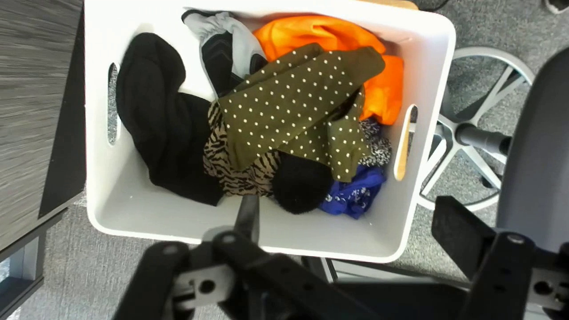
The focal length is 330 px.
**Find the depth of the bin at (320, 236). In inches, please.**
17.3 in

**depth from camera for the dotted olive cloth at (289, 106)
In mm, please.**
410 mm

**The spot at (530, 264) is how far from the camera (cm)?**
9.9 cm

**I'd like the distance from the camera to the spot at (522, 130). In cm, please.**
51.2 cm

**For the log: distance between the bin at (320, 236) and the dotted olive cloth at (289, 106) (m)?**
0.177 m

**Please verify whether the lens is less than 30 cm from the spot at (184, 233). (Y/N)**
N

